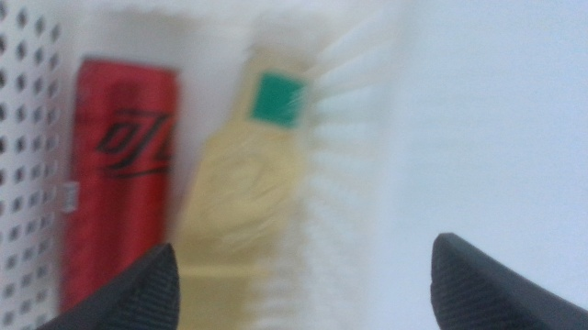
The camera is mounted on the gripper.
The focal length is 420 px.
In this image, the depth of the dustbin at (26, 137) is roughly 0.21m.
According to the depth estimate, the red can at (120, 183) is 0.22m from the camera.
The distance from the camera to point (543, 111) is 0.30m.
